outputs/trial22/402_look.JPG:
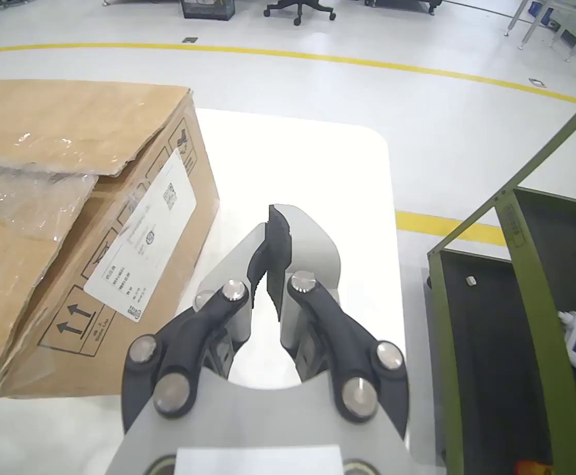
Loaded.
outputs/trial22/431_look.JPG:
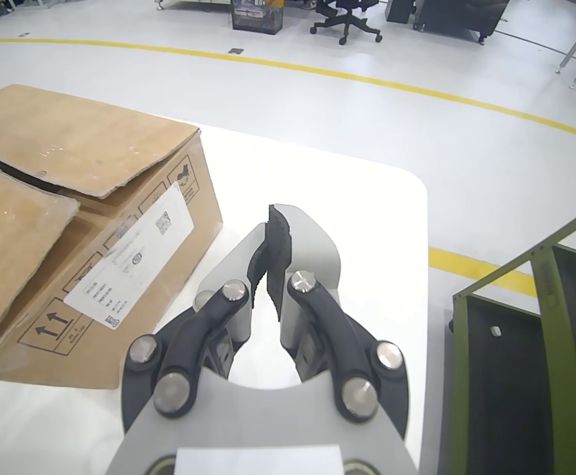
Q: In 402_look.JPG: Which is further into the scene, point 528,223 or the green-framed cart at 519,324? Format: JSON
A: {"estimate": "green-framed cart at 519,324"}
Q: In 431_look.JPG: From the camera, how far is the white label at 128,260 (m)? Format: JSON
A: {"estimate_m": 0.20}
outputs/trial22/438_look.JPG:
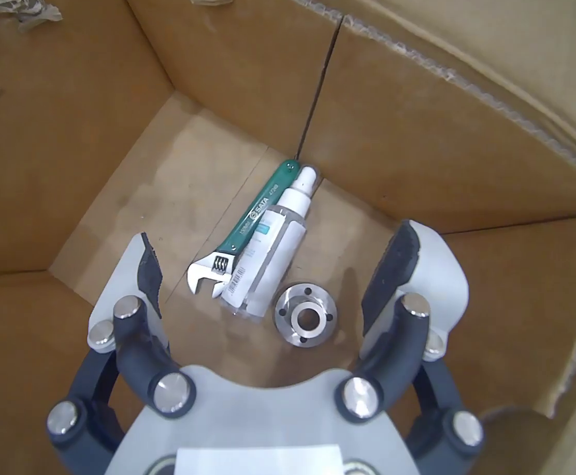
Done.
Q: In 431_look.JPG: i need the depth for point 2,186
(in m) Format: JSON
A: {"estimate_m": 0.17}
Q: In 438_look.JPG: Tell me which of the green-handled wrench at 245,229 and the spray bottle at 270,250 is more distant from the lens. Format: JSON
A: {"estimate": "green-handled wrench"}
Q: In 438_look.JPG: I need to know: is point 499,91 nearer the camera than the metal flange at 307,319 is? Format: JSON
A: {"estimate": true}
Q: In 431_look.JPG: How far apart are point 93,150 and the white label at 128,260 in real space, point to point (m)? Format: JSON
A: {"estimate_m": 0.10}
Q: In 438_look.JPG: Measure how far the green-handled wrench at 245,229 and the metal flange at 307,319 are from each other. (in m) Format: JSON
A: {"estimate_m": 0.10}
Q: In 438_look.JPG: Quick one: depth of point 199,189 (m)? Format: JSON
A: {"estimate_m": 0.23}
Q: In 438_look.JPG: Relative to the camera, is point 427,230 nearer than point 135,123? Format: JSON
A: {"estimate": true}
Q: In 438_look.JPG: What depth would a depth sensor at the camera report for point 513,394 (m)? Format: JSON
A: {"estimate_m": 0.09}
